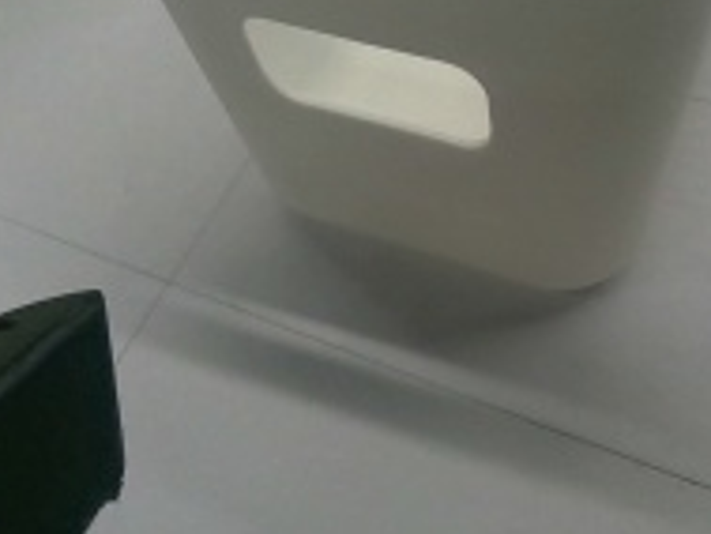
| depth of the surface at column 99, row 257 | 20.4 cm |
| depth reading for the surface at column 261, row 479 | 17.0 cm |
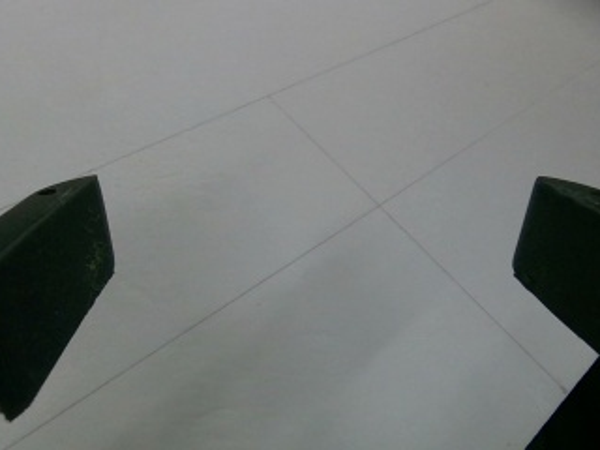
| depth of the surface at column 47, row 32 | 23.9 cm |
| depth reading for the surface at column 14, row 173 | 18.3 cm |
